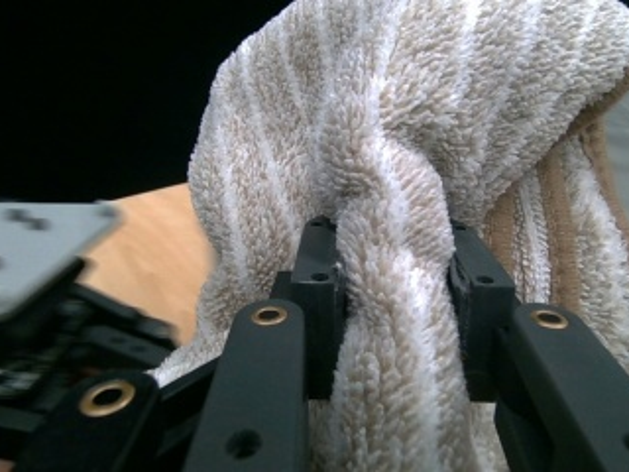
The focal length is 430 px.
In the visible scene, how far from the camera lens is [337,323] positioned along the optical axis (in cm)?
7.5

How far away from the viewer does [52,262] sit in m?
0.151

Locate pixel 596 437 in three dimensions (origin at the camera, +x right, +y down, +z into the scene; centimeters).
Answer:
(3.2, 2.3, 4.6)

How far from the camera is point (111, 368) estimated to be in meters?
0.197

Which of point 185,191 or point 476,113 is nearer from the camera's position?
point 476,113

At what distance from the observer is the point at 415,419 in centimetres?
6.8

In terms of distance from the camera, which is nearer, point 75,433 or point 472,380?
point 75,433

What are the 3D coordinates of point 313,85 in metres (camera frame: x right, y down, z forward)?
(0.000, -0.036, 0.103)

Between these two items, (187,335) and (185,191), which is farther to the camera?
(185,191)

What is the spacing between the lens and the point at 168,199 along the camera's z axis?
496mm

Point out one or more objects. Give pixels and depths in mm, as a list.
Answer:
- towel (405, 148): 85 mm

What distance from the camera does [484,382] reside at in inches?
2.95

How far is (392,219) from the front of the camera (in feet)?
0.262

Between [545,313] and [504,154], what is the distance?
0.141 feet

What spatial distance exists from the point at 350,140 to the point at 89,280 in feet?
1.171

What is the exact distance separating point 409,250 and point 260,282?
39mm

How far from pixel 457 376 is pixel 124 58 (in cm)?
105.1

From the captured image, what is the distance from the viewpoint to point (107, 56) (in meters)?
0.912
